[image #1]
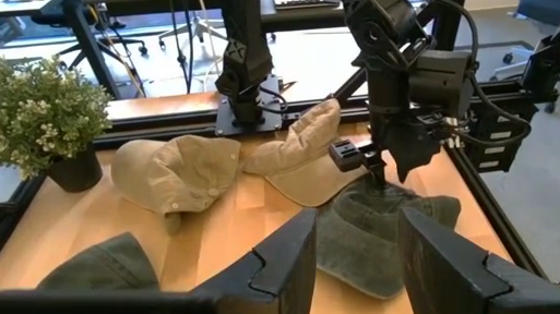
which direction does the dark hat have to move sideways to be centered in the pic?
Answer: Right.
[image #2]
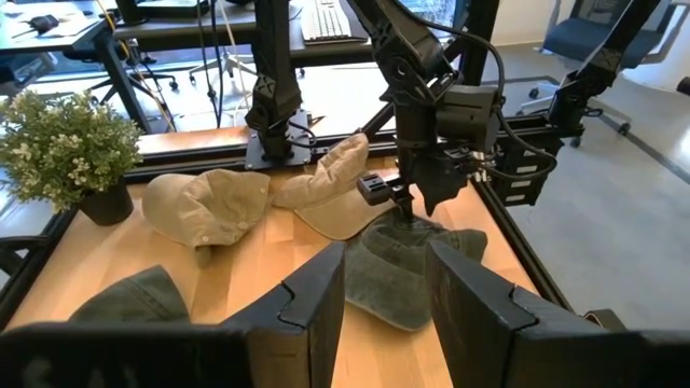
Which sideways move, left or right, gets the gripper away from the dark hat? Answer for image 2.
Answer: Right.
